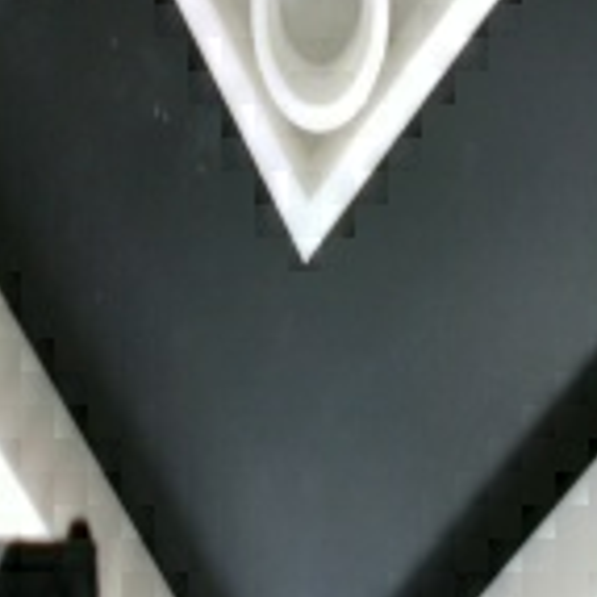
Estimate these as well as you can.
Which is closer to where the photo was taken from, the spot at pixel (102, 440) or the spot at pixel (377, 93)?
spot at pixel (377, 93)

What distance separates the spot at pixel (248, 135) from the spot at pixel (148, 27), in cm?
4.3

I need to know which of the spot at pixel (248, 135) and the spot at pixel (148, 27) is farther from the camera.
spot at pixel (148, 27)

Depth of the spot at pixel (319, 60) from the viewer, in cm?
17.5

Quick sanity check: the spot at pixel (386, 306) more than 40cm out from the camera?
Nope

